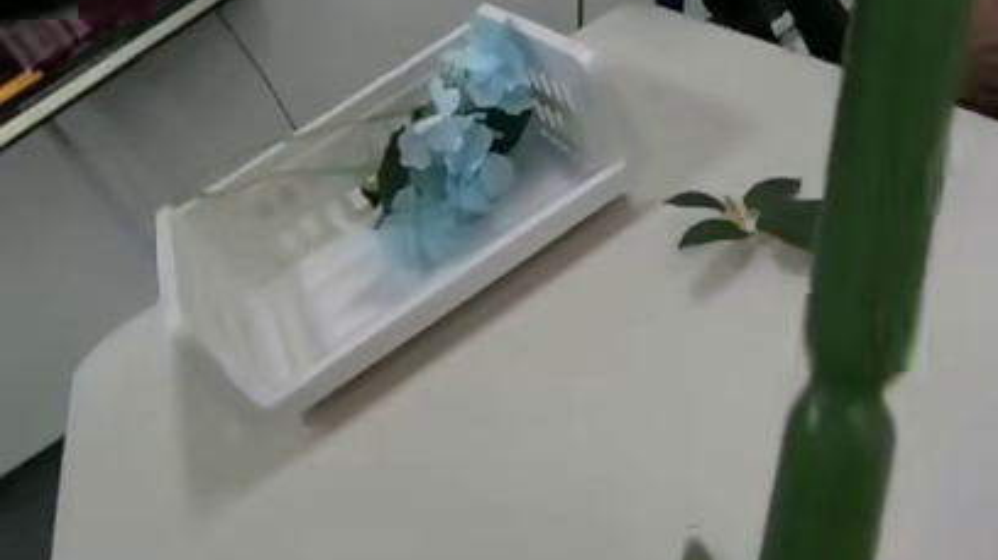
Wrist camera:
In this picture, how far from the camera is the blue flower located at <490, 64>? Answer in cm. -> The camera is 79.0 cm from the blue flower located at <490, 64>.
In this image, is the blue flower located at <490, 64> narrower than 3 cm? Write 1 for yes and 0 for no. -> 0
